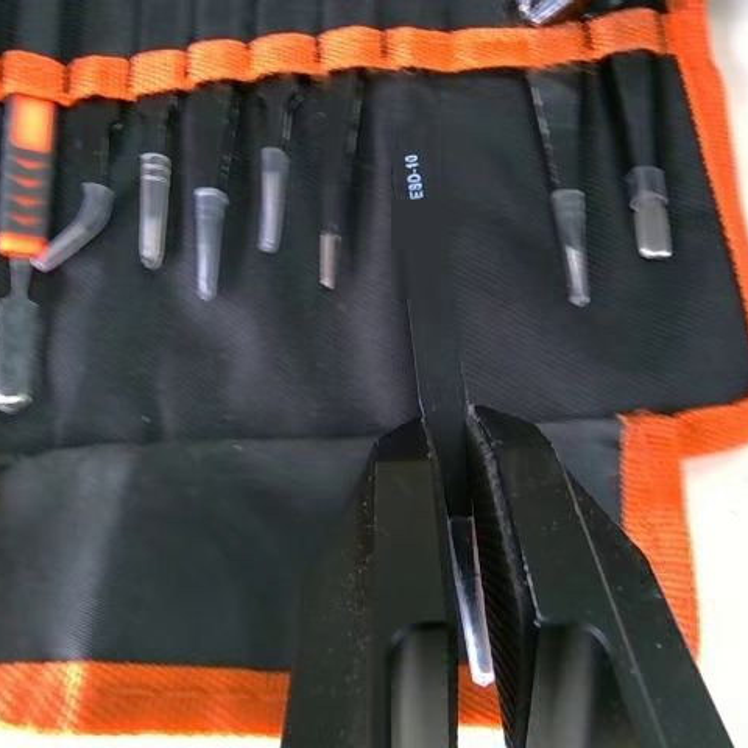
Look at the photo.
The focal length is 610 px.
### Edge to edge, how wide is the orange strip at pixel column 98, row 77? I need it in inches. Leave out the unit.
0.5

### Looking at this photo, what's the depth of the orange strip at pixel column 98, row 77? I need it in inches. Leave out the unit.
5.5

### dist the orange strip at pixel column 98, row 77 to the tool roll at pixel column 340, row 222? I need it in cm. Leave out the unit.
6.8

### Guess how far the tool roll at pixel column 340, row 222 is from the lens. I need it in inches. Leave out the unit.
5.3

